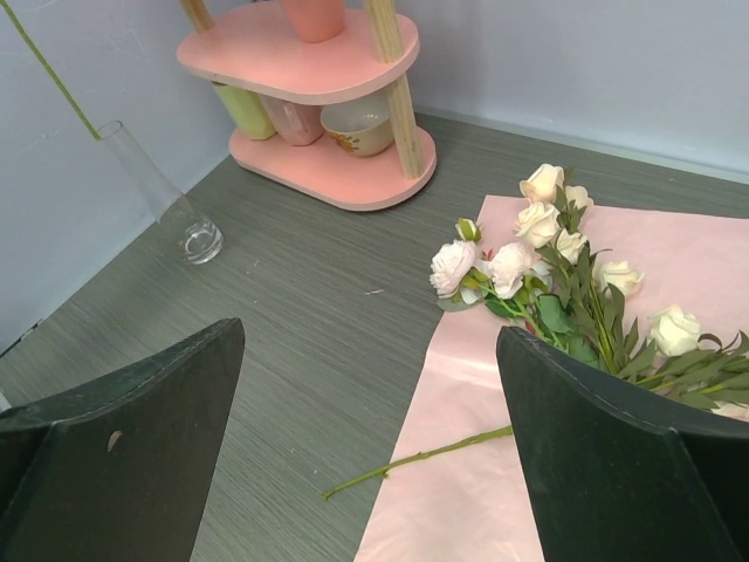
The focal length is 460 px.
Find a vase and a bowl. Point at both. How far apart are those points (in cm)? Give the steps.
Vase: at (193, 239), depth ≈ 65.0 cm
Bowl: at (357, 123), depth ≈ 62.6 cm
Gap across the image ≈ 28.1 cm
Depth gap = 65.0 - 62.6 = 2.4 cm
Total distance = √(gap across the image² + depth gap²) = √(28.1² + 2.4²) = 28.2 cm
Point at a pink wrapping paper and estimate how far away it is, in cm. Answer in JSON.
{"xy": [457, 506], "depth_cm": 39.4}
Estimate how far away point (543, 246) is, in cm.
44.2
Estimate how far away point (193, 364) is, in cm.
11.0
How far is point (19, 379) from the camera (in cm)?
61.4
